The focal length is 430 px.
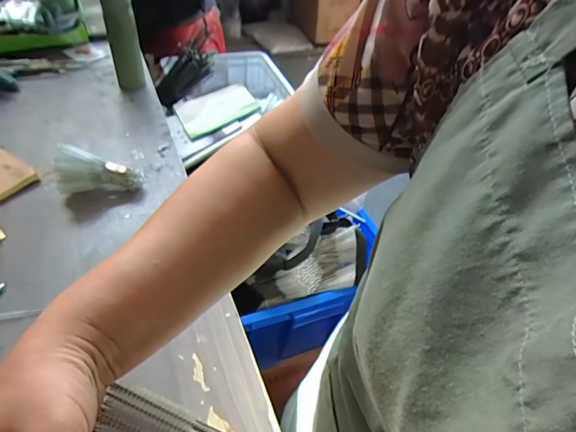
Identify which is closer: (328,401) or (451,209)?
(451,209)

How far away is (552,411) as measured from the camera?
10.7 centimetres

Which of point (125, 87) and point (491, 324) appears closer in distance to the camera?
point (491, 324)

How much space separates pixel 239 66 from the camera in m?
1.803

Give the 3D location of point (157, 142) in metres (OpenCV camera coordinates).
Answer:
(-0.266, -0.150, 0.872)

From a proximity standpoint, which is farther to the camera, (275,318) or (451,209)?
(275,318)

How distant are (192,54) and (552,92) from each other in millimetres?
1233

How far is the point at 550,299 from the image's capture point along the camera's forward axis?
13.2cm

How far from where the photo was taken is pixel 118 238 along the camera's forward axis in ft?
2.283

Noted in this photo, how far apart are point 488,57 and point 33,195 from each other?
2.511 feet

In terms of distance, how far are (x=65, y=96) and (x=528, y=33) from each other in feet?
3.526

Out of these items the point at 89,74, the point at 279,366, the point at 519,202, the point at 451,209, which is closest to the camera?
the point at 519,202

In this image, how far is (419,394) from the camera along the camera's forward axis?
0.165m

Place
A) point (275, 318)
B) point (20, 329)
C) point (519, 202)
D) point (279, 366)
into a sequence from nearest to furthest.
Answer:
point (519, 202) → point (20, 329) → point (275, 318) → point (279, 366)

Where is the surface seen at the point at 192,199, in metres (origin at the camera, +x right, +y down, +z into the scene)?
(-0.065, -0.011, 0.289)

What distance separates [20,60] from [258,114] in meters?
0.560

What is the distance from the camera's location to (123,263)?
0.249 metres

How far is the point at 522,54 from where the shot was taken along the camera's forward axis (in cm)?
16.3

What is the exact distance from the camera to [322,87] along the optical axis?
276 millimetres

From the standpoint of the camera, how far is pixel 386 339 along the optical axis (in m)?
0.188

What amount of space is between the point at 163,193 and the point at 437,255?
676 mm

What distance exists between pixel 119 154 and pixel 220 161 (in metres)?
0.591

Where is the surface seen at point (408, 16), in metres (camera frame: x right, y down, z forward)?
(0.063, -0.104, 0.223)
